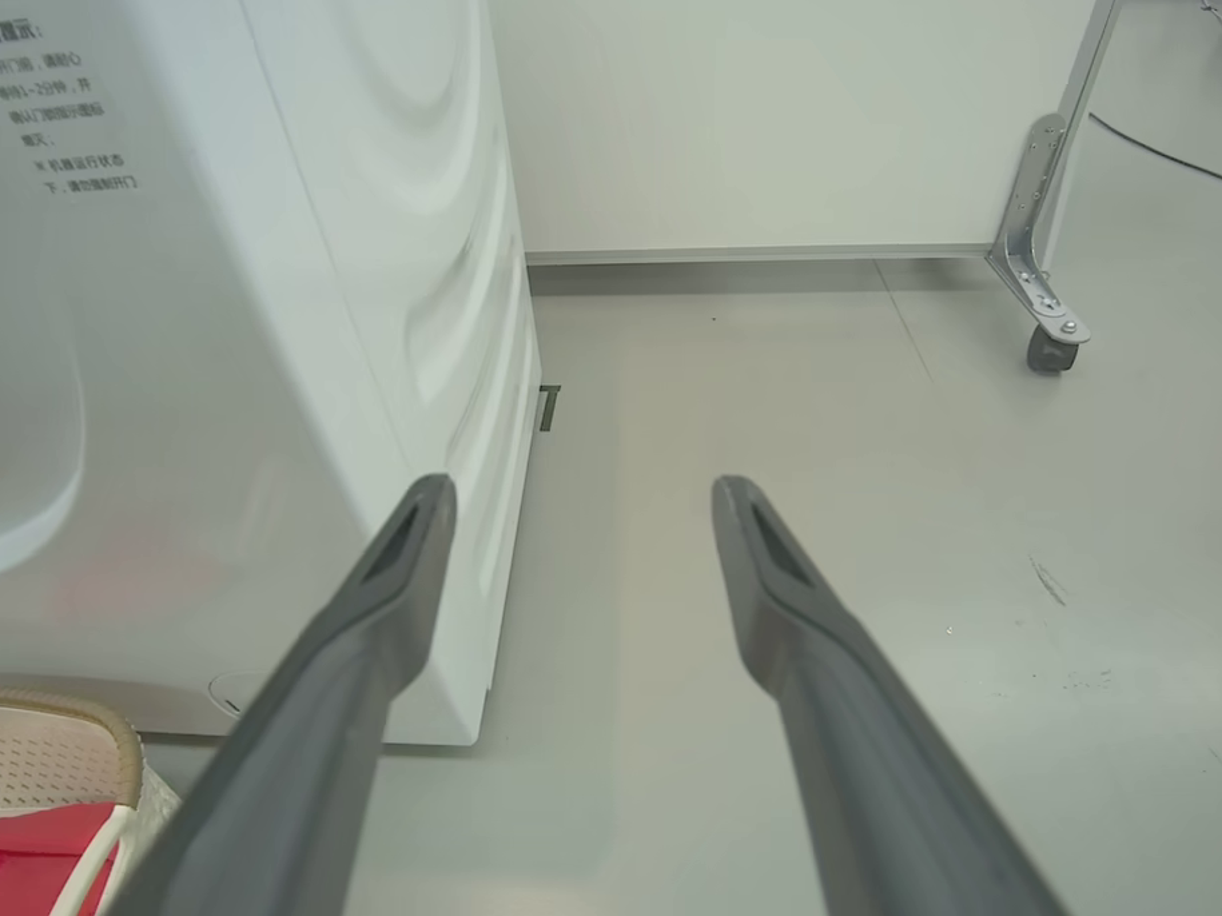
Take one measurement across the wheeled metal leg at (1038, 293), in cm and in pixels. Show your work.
Real span ~ 25.6 cm
Opposite edges: (1024, 151), (1047, 373)
Span in pixels = sqrt((1047 - 1024)**2 + (373 - 151)**2) = 223 px
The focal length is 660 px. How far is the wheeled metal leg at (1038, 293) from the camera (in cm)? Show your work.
Distance = focal length * real span / span in pixels = 660 * 25.6 / 223 = 75.8 cm
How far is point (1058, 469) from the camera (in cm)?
64.6
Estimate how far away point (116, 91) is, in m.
0.17
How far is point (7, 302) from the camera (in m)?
0.24
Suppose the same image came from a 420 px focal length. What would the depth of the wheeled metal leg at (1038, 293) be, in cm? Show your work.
Distance = focal length * real span / span in pixels = 420 * 25.6 / 223 = 48.2 cm
